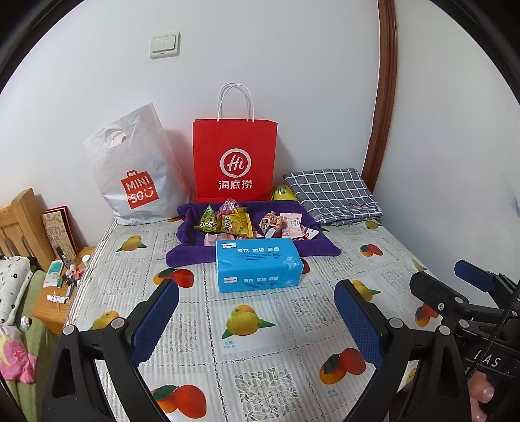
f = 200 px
Question: Would the horizontal pixel coordinate of the centre be smaller than that of the white plastic bag @ (136, 169)?
Answer: no

Question: In photo terms, if a rope tied to the white plastic bag @ (136, 169) is pulled rightwards, does the white plastic bag @ (136, 169) move away from the centre or toward the centre?
Answer: toward the centre

